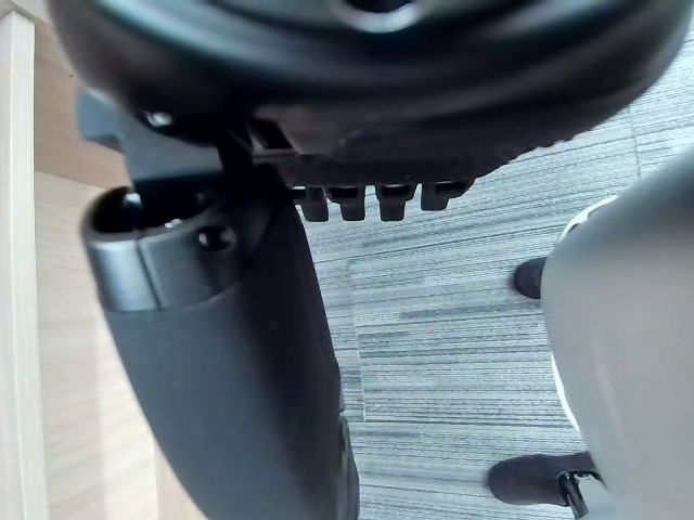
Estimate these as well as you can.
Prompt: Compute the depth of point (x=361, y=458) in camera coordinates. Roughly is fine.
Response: 63 cm

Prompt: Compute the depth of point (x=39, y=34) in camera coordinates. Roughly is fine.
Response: 29 cm

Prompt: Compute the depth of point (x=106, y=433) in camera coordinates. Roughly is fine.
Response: 65 cm

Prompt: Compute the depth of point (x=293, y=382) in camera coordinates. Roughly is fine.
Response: 7 cm

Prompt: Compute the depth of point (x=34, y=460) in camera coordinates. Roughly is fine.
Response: 26 cm

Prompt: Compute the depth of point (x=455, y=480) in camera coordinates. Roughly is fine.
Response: 57 cm

